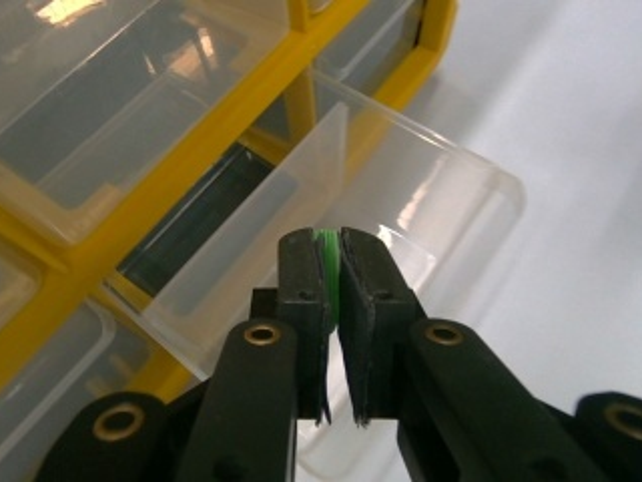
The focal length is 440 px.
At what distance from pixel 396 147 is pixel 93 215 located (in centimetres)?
20.5

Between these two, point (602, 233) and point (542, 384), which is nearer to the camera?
point (542, 384)

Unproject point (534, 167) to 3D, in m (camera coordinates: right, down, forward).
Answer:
(0.130, -0.045, 0.278)

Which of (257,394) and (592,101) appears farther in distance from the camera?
(592,101)

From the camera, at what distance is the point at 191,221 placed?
0.25 metres

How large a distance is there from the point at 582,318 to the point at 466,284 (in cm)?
5.9

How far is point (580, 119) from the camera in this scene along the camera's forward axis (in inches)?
11.51

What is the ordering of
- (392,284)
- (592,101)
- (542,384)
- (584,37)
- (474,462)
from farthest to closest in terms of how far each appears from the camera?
(584,37), (592,101), (542,384), (392,284), (474,462)

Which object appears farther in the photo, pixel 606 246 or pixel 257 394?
pixel 606 246

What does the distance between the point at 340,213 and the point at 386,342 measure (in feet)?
0.65

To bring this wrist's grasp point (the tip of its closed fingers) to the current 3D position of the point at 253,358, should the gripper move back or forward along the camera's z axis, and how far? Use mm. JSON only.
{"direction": "back", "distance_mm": 50}

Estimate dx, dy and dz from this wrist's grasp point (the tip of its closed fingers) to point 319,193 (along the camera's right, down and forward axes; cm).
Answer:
(-0.1, -3.4, 13.0)

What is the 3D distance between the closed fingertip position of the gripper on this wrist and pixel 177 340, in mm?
60

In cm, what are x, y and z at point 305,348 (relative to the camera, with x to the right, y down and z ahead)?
(-0.3, 1.9, 7.5)

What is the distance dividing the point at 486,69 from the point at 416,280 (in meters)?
0.17

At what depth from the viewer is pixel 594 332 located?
23.4 cm

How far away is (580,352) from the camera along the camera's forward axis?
0.755 feet

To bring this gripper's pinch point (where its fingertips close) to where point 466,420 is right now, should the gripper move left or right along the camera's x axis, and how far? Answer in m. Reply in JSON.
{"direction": "right", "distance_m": 0.018}

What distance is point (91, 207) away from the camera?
12.8cm

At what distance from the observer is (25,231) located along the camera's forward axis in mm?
110

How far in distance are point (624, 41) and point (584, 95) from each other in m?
0.06

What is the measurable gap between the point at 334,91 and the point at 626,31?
26.7 centimetres

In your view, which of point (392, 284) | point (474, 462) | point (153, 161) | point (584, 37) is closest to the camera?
point (474, 462)

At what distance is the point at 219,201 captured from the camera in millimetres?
257

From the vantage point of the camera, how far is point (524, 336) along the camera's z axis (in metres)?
0.23

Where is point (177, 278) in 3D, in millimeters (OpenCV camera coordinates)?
(-50, 13, 148)

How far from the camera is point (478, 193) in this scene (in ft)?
0.89
